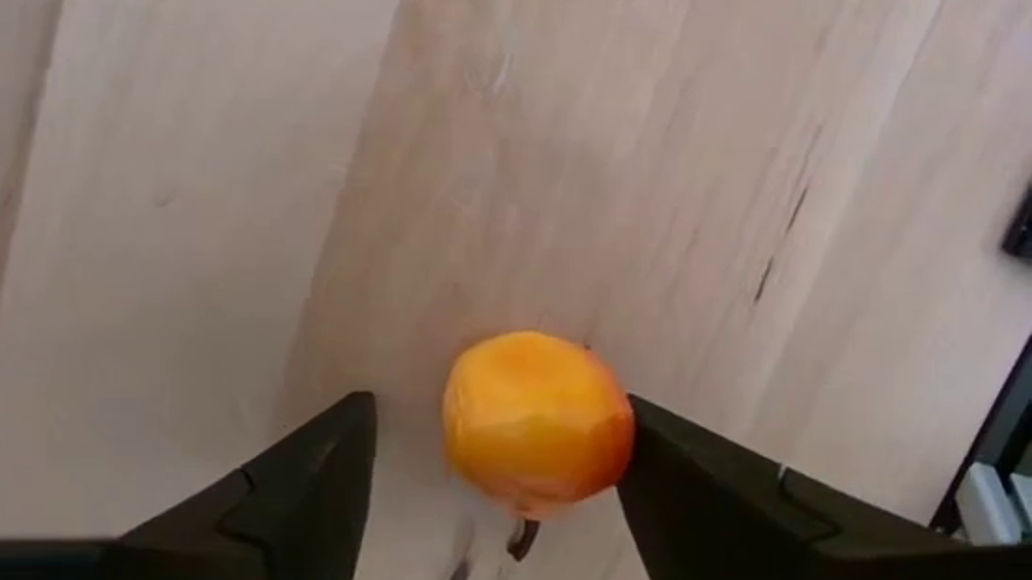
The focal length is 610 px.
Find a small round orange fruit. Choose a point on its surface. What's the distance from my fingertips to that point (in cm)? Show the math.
Where the fingertips would meet: pixel (495, 426), depth ~ 11.0 cm
Small round orange fruit: pixel (538, 422), depth ~ 8.9 cm
Forward = object depth - fingertip depth = 8.9 - 11.0 = -2.1 cm
Right of the fingertips ~ 0.4 cm
Down from the fingertips ~ -0.4 cm
Total distance = sqrt(forward**2 + right**2 + down**2) = sqrt((-2.1)**2 + 0.4**2 + (-0.4)**2) = 2.2 cm
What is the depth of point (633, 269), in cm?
11.5
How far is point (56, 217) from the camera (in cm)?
9.3
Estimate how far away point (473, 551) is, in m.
0.125
